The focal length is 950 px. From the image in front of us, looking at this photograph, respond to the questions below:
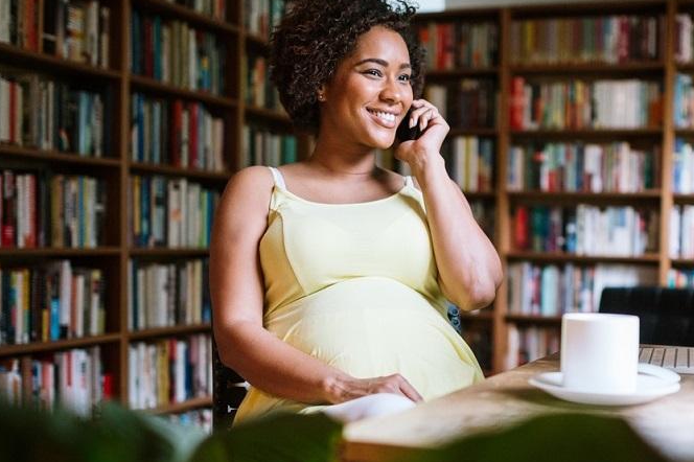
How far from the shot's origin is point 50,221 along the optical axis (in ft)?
10.3

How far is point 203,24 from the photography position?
156 inches

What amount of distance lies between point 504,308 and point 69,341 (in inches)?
95.0

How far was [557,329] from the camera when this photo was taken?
481 cm

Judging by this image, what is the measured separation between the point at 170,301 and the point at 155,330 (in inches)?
7.2

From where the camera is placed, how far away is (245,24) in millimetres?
4200

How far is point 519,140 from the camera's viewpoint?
16.3ft

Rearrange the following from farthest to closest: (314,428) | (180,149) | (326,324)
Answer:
(180,149) > (326,324) > (314,428)

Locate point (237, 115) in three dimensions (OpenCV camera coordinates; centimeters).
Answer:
(-47, -50, 412)

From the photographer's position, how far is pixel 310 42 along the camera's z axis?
189cm

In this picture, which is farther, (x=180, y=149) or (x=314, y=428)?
(x=180, y=149)

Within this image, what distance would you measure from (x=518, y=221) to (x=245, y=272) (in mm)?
3396

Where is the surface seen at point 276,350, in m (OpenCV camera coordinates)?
(-0.11, 0.19, 1.52)

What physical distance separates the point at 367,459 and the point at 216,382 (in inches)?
41.4

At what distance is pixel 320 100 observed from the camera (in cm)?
192

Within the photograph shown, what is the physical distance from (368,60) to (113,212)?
1805mm

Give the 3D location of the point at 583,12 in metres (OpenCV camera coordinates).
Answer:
(1.20, -1.11, 4.79)

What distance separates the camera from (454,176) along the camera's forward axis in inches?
195

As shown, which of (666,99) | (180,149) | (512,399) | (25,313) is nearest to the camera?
(512,399)

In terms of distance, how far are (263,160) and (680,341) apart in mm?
2597

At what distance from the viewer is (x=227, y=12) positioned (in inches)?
163

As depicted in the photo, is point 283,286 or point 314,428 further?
point 283,286

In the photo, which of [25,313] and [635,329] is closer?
[635,329]
